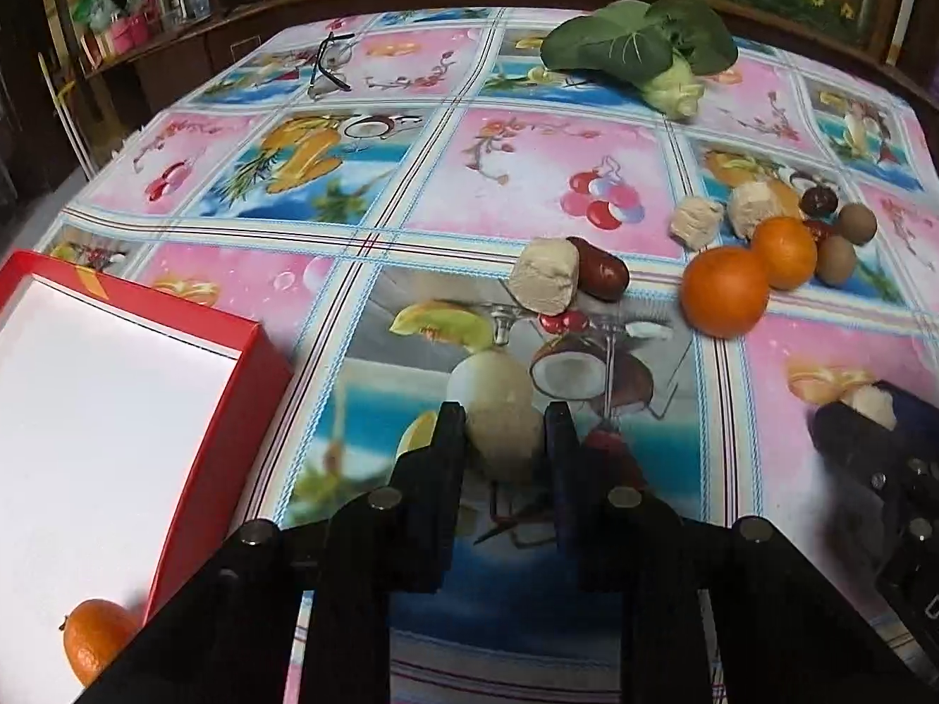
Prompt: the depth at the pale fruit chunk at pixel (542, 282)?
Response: ~13.8 centimetres

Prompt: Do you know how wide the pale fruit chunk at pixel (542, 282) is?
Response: ~2.1 centimetres

